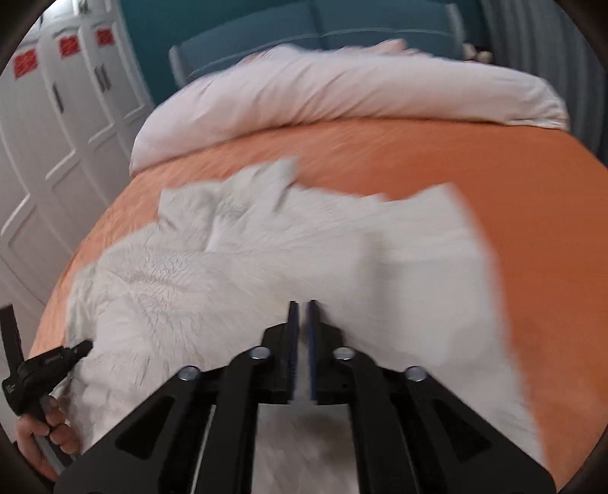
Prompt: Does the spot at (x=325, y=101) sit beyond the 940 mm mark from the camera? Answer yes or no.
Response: no

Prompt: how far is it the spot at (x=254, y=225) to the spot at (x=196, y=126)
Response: 55.3 cm

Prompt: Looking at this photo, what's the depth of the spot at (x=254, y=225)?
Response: 26.6 cm

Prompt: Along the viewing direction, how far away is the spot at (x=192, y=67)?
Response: 106.2 cm

